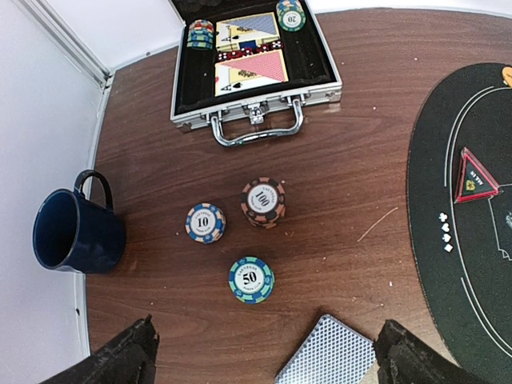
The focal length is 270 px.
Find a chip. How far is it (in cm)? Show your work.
Location: (251, 278)
Edge pixels: (234, 264), (267, 297)
Size in the image = √((267 - 234)² + (297 - 264)²) = 47 px
Physical size ≈ 4.4 cm
Depth = focal length · physical size / size in the image = 270 · 4.4 / 47 = 25.3 cm
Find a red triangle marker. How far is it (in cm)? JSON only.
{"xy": [477, 184], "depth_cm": 23.3}
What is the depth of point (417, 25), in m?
0.33
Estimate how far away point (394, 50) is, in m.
0.32
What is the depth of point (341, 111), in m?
0.30
